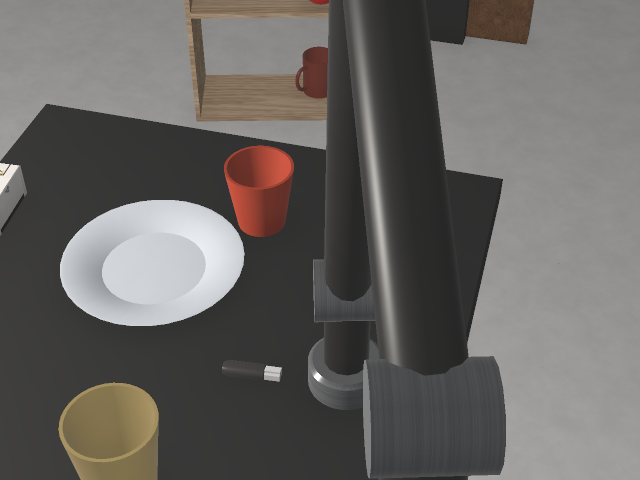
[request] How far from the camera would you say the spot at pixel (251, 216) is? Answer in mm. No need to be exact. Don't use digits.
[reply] one thousand ninety-five millimetres
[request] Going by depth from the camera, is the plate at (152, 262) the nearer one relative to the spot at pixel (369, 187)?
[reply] no
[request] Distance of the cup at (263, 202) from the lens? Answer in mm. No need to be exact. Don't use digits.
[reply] one thousand seventy-six millimetres
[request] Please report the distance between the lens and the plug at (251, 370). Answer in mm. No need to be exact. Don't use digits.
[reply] nine hundred sixty-six millimetres
